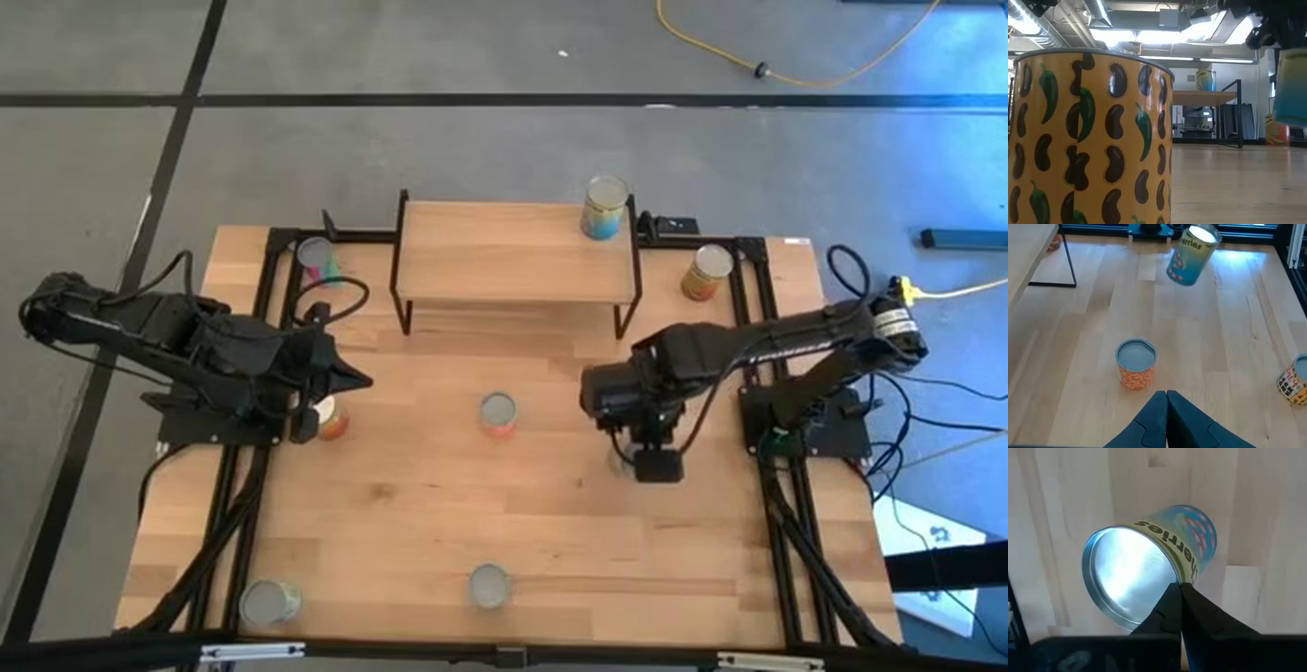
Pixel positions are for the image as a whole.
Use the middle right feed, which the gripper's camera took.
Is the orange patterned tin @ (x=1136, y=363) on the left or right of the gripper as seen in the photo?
left
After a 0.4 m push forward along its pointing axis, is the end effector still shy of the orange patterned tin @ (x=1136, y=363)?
no
